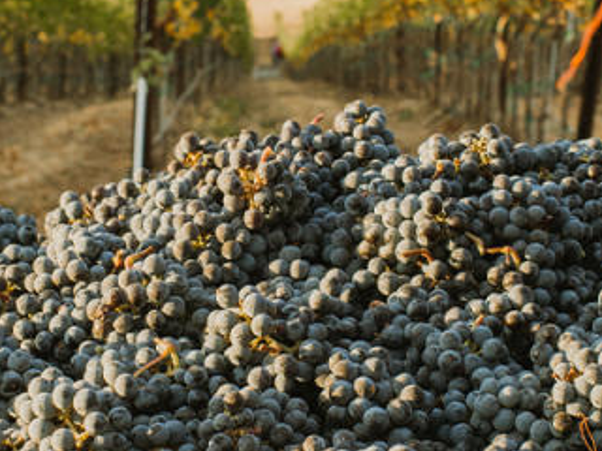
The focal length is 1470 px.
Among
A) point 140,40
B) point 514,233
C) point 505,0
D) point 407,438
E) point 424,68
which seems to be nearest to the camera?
point 407,438

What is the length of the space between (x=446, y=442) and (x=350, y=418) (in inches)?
5.4

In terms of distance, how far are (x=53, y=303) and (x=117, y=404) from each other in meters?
0.39

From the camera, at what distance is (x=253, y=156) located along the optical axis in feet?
7.56

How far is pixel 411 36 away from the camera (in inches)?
1299

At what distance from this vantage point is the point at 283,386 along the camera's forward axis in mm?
1890

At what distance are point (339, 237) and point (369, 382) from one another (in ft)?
1.36

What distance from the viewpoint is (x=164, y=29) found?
52.8 ft

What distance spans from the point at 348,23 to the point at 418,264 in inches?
1567

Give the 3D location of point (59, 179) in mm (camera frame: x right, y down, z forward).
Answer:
(-2587, -490, 15961)

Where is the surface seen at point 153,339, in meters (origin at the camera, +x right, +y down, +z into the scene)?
(-0.20, 0.15, 1.96)

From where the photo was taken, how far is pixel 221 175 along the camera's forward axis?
7.48ft

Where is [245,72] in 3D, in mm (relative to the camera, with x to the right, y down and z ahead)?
(-2121, -5902, 57289)

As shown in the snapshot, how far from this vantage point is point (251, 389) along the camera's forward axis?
184cm

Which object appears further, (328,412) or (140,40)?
(140,40)

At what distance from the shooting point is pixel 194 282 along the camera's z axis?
2.14 meters

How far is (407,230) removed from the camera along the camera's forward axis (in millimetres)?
2147

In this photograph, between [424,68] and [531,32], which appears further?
[424,68]

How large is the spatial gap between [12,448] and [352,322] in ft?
1.63

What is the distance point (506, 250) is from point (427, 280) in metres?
0.12

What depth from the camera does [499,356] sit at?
6.56 feet

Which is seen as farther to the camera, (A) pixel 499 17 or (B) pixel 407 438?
(A) pixel 499 17

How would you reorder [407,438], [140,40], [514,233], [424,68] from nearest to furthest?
[407,438] < [514,233] < [140,40] < [424,68]
